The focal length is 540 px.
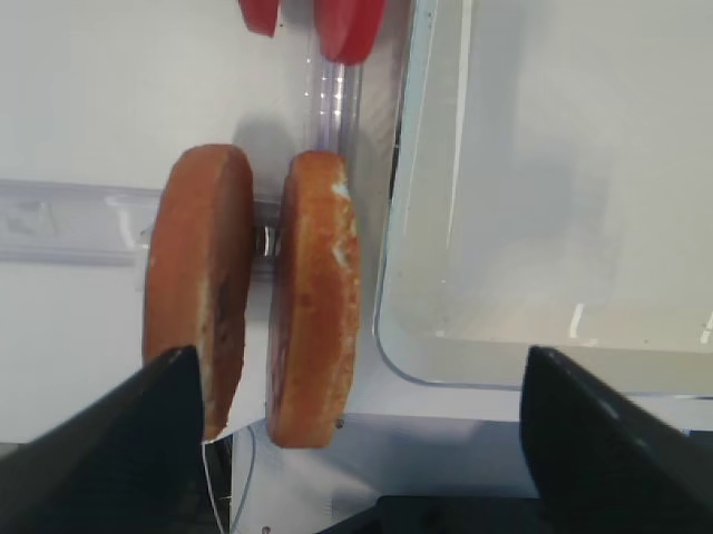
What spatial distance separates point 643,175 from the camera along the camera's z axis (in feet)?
0.769

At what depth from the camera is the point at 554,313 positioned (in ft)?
0.841

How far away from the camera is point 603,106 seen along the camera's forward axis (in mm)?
224

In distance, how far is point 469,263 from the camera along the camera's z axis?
0.808 ft

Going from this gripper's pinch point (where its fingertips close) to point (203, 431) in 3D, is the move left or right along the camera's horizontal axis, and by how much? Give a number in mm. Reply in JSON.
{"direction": "left", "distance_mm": 34}

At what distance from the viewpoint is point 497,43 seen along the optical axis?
0.704 ft

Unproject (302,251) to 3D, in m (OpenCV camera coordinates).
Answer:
(-0.015, 0.003, 0.147)

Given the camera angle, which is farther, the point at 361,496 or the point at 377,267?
the point at 361,496

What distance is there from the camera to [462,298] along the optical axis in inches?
9.94

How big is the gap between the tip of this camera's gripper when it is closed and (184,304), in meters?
0.050

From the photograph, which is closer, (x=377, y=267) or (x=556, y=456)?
(x=556, y=456)

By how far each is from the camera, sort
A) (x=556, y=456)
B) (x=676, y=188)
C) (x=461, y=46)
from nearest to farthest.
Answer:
(x=556, y=456), (x=461, y=46), (x=676, y=188)

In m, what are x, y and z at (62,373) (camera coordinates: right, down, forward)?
(-0.136, 0.060, 0.253)

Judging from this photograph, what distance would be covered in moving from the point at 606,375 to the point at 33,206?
260mm

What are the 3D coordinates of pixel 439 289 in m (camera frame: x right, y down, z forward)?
(0.037, 0.022, 0.250)

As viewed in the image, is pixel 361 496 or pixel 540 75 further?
pixel 361 496

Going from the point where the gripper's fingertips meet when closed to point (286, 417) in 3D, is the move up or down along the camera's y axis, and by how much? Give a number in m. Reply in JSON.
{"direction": "down", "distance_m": 0.021}

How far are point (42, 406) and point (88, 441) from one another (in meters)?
0.215

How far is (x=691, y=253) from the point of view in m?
0.247

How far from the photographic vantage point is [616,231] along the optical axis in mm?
243

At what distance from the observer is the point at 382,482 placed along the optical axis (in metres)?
0.553

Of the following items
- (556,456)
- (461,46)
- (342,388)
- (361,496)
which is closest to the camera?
(556,456)

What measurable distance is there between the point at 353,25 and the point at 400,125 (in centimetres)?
8.3

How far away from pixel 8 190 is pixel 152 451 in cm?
17.9

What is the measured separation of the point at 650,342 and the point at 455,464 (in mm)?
333

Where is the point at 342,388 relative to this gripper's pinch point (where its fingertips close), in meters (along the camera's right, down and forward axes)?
(-0.005, 0.012, 0.026)

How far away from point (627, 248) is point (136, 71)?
8.65 inches
